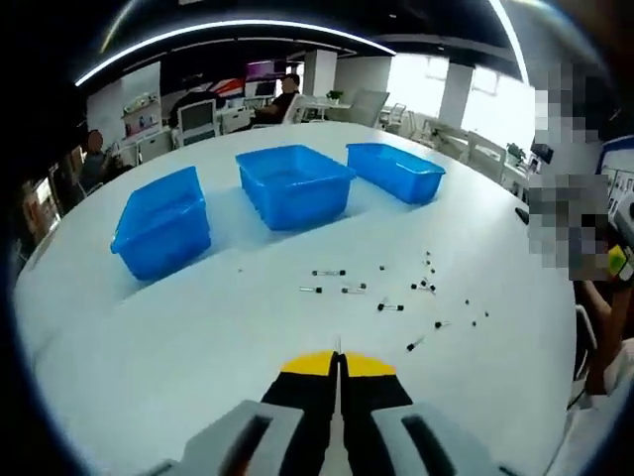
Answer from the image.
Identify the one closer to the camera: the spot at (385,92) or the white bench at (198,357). the white bench at (198,357)
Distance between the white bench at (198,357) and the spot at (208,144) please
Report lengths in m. approximately 0.764m
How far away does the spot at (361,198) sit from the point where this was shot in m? approximately 0.316m
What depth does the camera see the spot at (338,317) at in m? approximately 0.165m
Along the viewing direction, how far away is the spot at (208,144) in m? approximately 0.587m
